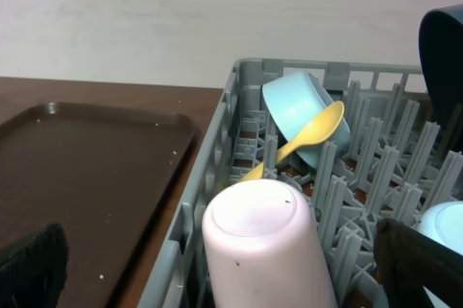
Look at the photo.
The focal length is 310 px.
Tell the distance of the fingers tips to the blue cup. roughly 25.2 cm
